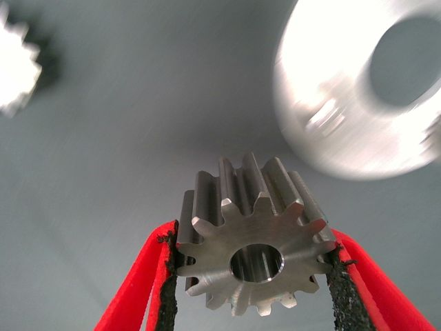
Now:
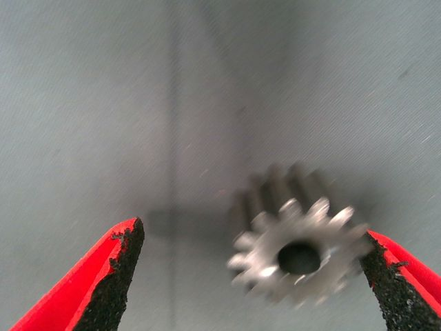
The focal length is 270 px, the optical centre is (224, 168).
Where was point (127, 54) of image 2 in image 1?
out of view
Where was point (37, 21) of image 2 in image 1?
out of view
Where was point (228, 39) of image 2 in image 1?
out of view
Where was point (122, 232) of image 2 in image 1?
on the gripper
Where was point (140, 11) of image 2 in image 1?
out of view
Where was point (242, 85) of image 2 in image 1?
out of view
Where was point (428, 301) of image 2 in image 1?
on the gripper
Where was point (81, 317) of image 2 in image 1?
on the gripper
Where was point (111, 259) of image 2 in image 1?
on the gripper
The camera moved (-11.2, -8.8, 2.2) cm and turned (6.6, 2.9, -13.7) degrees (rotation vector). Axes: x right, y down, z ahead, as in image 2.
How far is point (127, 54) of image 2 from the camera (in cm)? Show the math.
In image 1: out of view, so can't triangulate
Depth by eye ≈ 8.1 cm
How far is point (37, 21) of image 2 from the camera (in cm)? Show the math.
In image 1: out of view, so can't triangulate
Depth by eye ≈ 7.7 cm
